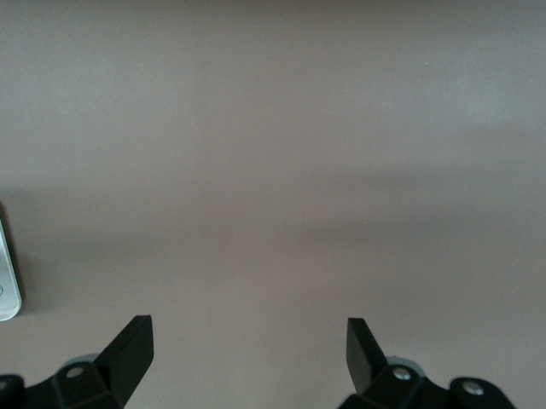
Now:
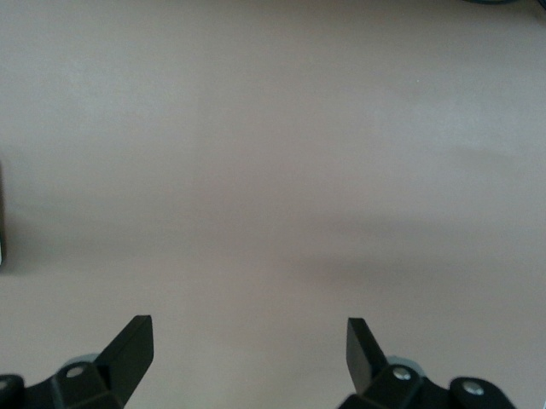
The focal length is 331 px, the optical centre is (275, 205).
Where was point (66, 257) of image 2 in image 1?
[85, 290]
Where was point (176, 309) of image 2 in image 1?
[201, 327]
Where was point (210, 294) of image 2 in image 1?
[233, 308]
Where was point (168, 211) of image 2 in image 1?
[180, 232]
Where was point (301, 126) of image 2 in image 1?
[307, 127]
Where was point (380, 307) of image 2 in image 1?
[407, 300]
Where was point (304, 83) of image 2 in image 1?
[305, 82]
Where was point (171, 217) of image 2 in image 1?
[184, 238]
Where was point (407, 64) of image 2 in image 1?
[413, 46]
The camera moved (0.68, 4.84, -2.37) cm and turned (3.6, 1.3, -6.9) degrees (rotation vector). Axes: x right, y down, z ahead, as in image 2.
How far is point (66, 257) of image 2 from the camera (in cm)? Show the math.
Same point in image 1: (85, 290)
Lens distortion: small
Corrected for the turn = (85, 290) rotated by (-3.6, -1.3, 6.9) degrees = (61, 289)
Shift in y = 289 - 257 = 32 px
Pixels from centre = 289 - 205 = 84 px
Depth = (focal length * move down - pixels from centre * move ahead) / shift = (331 * 4.84 - 84 * (-2.37)) / 32 = (1602.04 - (-199.08)) / 32 = 1801.12 / 32 = 56.3 cm
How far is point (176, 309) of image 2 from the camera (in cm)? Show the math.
Same point in image 1: (201, 327)
Lens distortion: small
Corrected for the turn = (201, 327) rotated by (-3.6, -1.3, 6.9) degrees = (175, 341)
Shift in y = 341 - 309 = 32 px
Pixels from centre = 341 - 205 = 136 px
Depth = (focal length * move down - pixels from centre * move ahead) / shift = (331 * 4.84 - 136 * (-2.37)) / 32 = (1602.04 - (-322.32)) / 32 = 1924.36 / 32 = 60.1 cm
